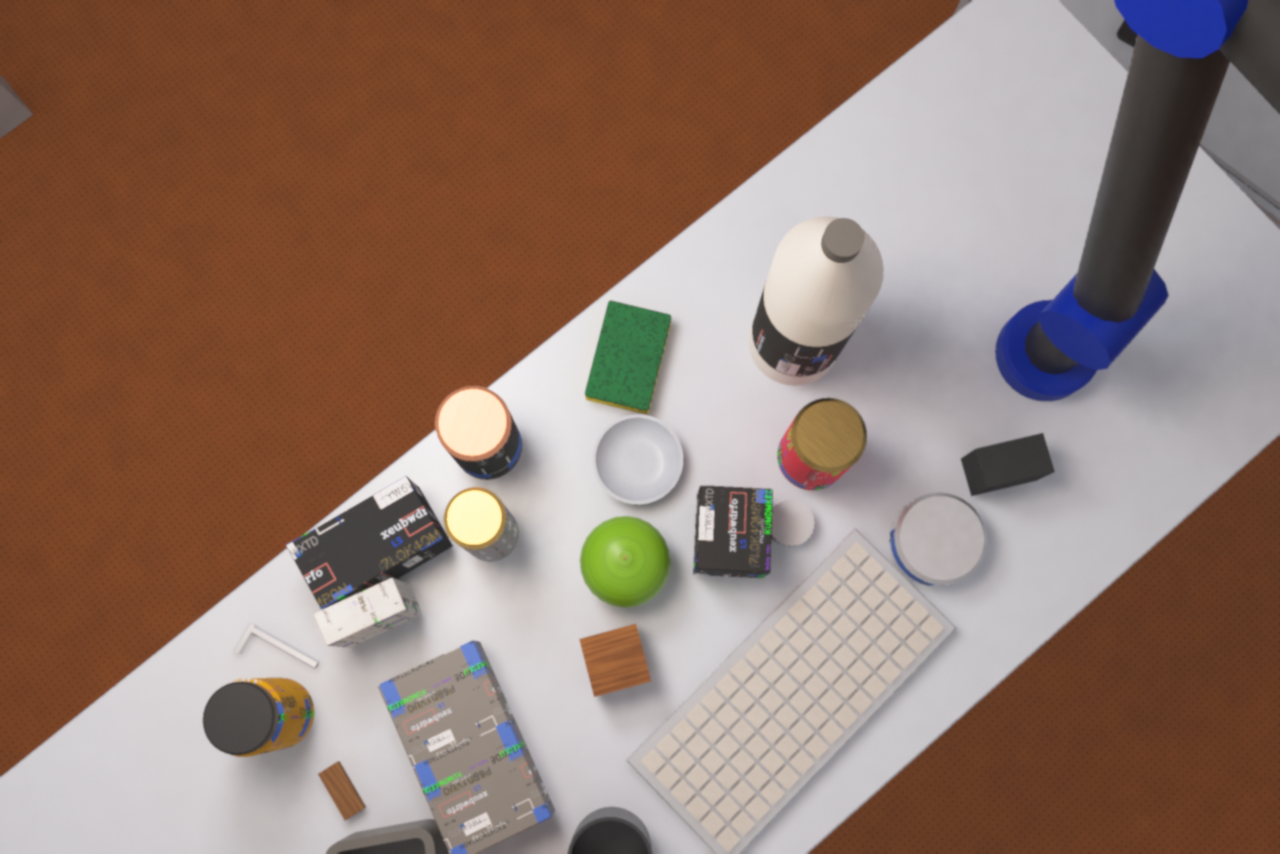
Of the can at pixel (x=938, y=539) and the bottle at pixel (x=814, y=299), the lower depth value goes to the bottle.
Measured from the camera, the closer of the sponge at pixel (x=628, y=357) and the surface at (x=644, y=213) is the sponge at pixel (x=628, y=357).
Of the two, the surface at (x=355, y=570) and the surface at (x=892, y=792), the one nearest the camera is the surface at (x=355, y=570).
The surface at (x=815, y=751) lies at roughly 1.2 meters from the camera.
